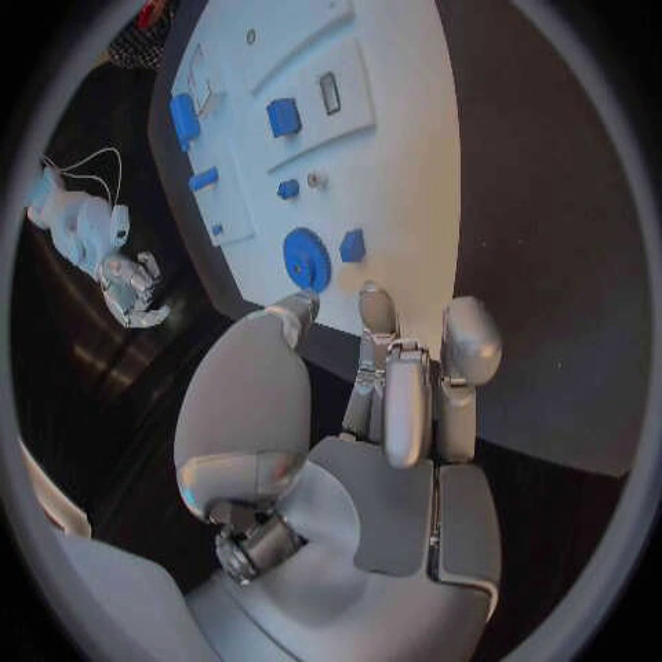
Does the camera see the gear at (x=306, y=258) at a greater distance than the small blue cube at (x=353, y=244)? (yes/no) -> Yes
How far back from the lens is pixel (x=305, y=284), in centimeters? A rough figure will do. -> 19 cm
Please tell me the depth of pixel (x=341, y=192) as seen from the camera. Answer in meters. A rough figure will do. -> 0.13 m
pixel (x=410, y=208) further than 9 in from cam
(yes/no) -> No
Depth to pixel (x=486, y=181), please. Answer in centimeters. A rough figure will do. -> 8 cm
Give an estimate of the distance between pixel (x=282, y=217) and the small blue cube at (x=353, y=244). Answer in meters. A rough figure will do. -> 0.10 m
